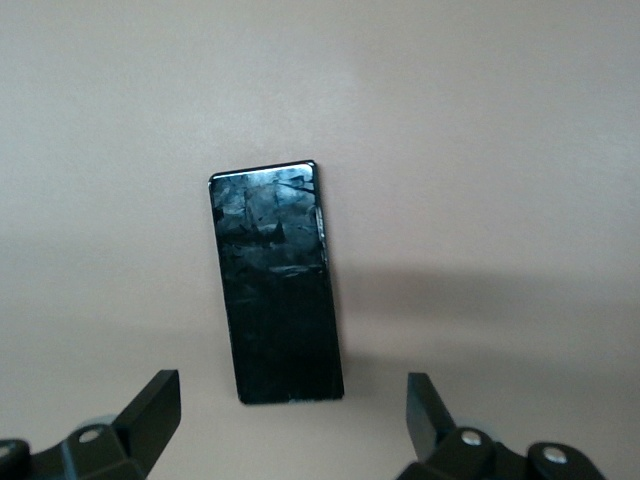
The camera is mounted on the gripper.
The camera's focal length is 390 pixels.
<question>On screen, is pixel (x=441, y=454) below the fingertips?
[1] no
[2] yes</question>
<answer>2</answer>
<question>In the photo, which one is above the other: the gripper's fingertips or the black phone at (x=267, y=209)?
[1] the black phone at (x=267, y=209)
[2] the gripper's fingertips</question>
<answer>1</answer>
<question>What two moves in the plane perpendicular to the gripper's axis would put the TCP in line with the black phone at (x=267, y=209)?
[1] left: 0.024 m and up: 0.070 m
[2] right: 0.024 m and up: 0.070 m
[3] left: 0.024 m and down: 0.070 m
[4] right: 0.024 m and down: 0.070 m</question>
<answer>1</answer>
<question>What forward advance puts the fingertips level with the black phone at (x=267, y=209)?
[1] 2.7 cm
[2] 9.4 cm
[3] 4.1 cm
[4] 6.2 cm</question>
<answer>2</answer>
